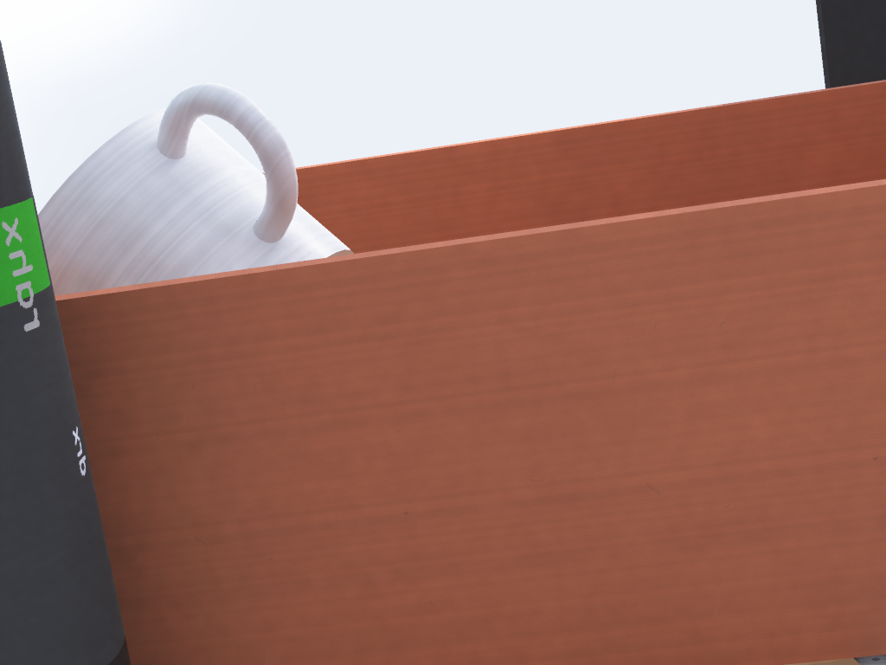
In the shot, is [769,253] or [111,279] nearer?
[769,253]

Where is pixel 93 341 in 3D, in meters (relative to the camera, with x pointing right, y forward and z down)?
(-0.091, 0.417, 0.002)

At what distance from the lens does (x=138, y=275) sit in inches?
19.89

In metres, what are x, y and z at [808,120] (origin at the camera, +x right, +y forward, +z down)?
(0.152, 0.669, -0.088)

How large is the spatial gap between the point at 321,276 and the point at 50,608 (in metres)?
0.105

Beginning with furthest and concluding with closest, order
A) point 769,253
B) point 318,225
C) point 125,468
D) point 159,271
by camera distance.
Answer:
point 318,225 > point 159,271 > point 125,468 > point 769,253

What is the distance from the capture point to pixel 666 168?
26.76 inches

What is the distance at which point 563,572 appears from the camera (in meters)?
0.416

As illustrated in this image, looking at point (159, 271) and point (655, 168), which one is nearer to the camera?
point (159, 271)

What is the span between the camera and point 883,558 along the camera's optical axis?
1.332ft

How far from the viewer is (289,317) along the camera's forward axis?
1.344ft

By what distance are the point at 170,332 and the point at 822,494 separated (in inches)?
6.72

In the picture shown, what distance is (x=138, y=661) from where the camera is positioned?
435 millimetres

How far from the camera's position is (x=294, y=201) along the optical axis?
50.4cm

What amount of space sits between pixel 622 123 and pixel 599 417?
29.5cm

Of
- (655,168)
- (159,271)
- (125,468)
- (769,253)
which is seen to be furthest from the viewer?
(655,168)

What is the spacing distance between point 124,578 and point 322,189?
11.75 inches

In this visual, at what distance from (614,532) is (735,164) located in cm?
30.1

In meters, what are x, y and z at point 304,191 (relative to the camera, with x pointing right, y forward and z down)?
(-0.060, 0.699, -0.061)

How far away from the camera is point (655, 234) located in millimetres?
395

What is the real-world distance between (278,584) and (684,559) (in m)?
0.107

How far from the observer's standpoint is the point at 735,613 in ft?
1.356
